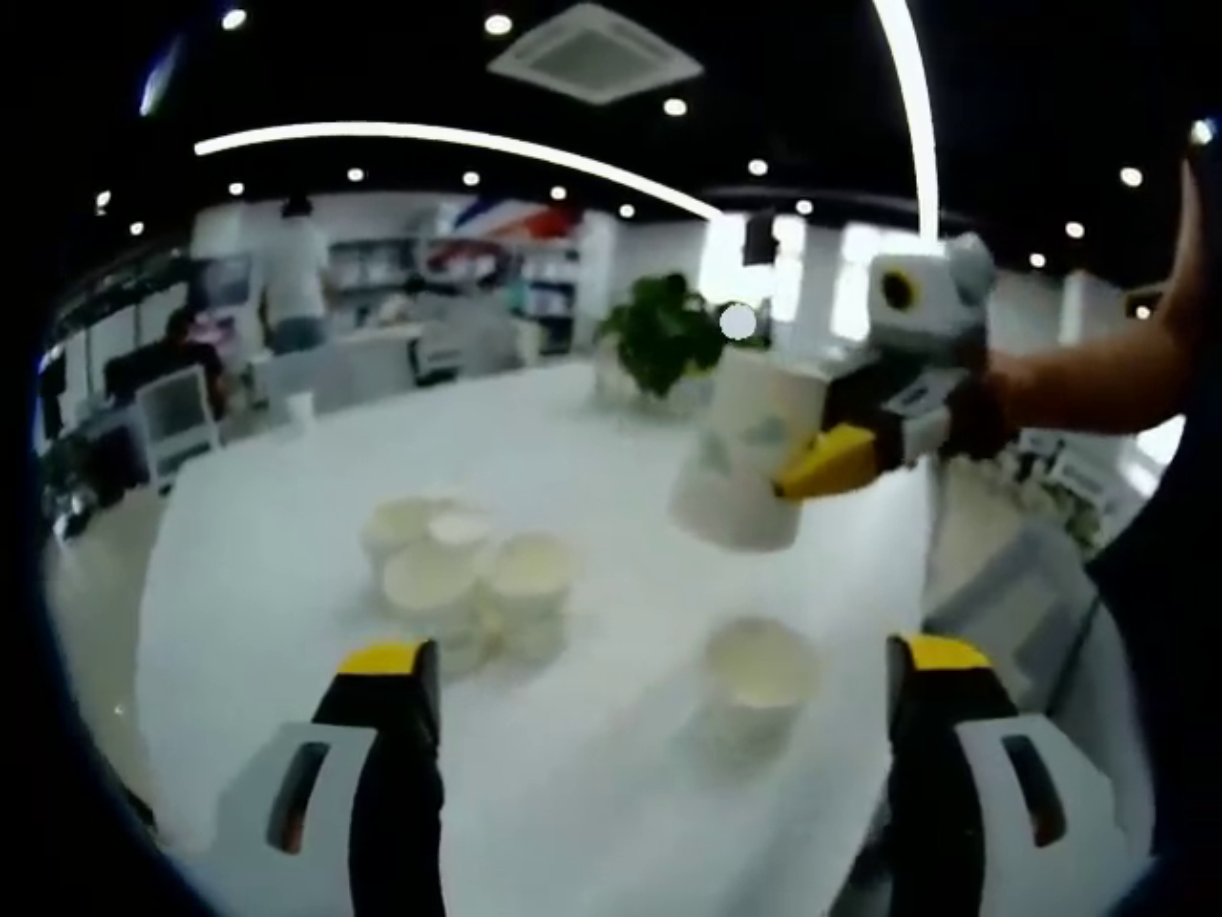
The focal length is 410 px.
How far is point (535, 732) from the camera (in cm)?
22.7
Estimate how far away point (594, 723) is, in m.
0.24
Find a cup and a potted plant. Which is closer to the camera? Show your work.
Cup: at (766, 409), depth ≈ 17.1 cm
Potted plant: at (659, 339), depth ≈ 78.4 cm
Compare the depths: 17.1 < 78.4
Closer: cup
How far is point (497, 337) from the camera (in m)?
1.83
